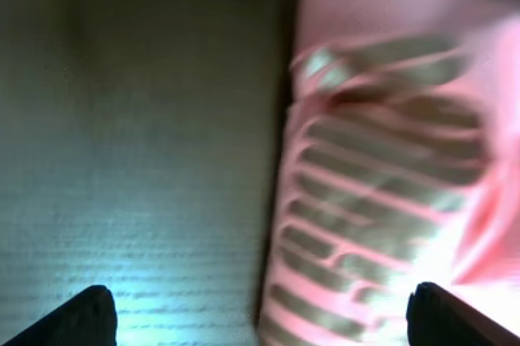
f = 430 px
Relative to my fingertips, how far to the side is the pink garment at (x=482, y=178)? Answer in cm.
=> Approximately 8.3 cm right.
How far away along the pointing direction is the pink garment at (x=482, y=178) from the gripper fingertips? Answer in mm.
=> About 70 mm.
